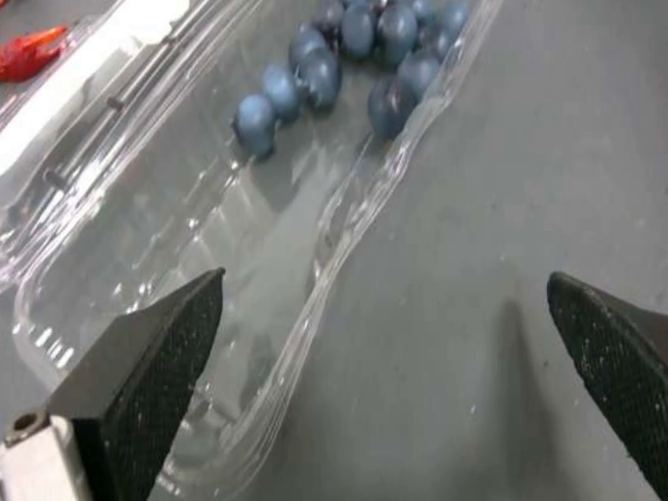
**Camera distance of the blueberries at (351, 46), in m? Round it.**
About 0.19 m from the camera.

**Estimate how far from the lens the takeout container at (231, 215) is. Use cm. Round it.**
It's about 17 cm away.

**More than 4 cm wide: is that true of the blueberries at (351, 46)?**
no

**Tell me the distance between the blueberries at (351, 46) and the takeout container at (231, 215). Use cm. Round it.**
I get 9 cm.

